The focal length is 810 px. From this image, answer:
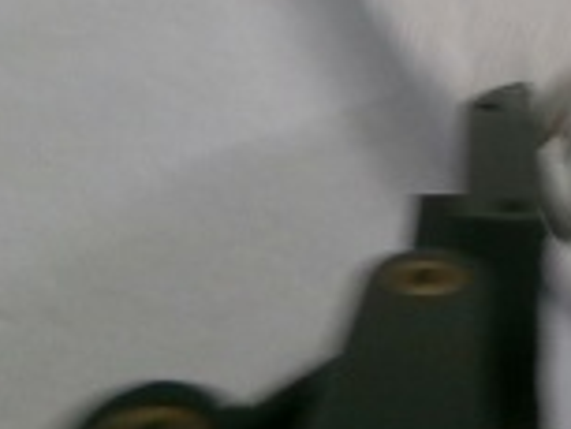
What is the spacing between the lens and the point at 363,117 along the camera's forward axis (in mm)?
135

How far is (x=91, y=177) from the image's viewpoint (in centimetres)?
13.0

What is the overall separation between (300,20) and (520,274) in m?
0.08

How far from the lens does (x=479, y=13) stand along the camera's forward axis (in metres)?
0.16

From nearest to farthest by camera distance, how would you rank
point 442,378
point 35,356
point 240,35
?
point 442,378 < point 35,356 < point 240,35

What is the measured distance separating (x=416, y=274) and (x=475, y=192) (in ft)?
0.04

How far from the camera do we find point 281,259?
0.13m

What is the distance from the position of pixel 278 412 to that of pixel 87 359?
5.8 cm

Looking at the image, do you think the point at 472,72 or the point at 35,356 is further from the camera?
the point at 472,72

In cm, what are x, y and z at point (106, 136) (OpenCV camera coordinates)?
(-2.6, -1.2, 13.3)

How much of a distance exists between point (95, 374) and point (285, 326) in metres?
0.03

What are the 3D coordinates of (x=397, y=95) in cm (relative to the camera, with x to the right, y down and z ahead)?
(1.9, -2.1, 14.0)

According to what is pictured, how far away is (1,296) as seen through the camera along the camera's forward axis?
0.398ft

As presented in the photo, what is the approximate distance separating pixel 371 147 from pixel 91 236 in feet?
0.14

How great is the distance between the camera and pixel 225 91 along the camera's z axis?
14.0cm

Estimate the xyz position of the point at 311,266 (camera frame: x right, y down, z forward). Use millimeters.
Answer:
(4, 8, 129)

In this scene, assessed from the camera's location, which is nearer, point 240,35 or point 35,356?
point 35,356

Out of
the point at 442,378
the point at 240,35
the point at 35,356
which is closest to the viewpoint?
the point at 442,378

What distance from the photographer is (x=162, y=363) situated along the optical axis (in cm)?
12.0

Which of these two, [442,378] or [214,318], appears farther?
[214,318]

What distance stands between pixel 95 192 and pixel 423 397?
0.269 feet

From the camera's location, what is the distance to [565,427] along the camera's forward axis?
123 millimetres

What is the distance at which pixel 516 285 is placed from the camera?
3.00 inches
